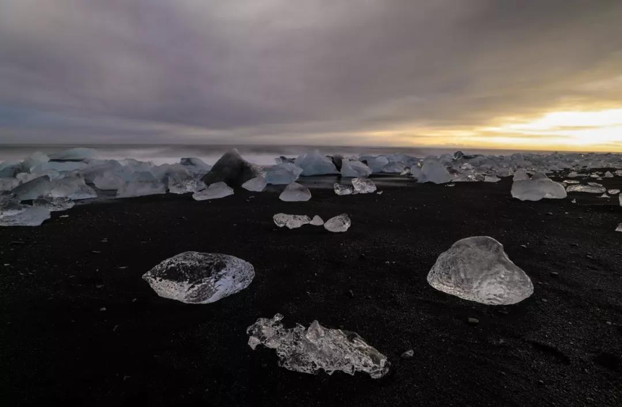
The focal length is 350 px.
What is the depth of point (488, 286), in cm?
149.0
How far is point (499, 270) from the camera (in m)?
1.519
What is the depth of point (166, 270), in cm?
154.2
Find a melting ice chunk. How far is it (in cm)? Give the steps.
Location: (317, 349)
Endpoints: (246, 331), (388, 365)
Size in the image = sqrt((388 - 246)^2 + (365 - 331)^2) = 146 px
True size ≈ 47.0 cm
Distance from the camera = focal length * true size / size in the image = 350 * 47.0 / 146 = 112.7 cm
